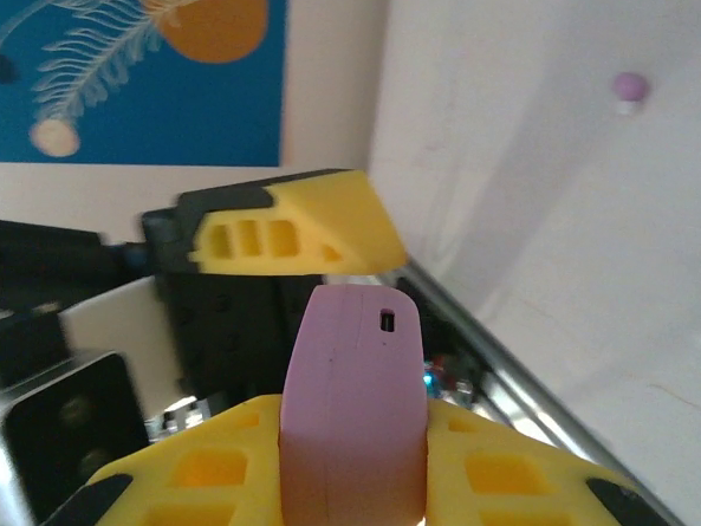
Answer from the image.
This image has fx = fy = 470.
Measure the straight-line distance from the spot at (x=1, y=338) to the spot at (x=553, y=168). Give it in metres. Leave out the unit. 0.368
When you look at this photo, can you tell me which of the two, the spot at (x=318, y=391) or the spot at (x=323, y=90), is positioned farther away from the camera that took it? spot at (x=323, y=90)
Which one's further back, the spot at (x=455, y=436) or the spot at (x=662, y=221)? spot at (x=662, y=221)
How far apart, point to point, are the spot at (x=318, y=391) and the spot at (x=455, y=436), in metres? Leave out the unit. 0.023
What's the camera's distance to the spot at (x=1, y=338), in metres? Leave out the unit. 0.130
How do the spot at (x=339, y=398) and the spot at (x=553, y=168) compare, which is closer to the camera? spot at (x=339, y=398)
What's the spatial distance between the spot at (x=339, y=398) and the spot at (x=323, y=90), in metres? Leave out the unit. 0.685
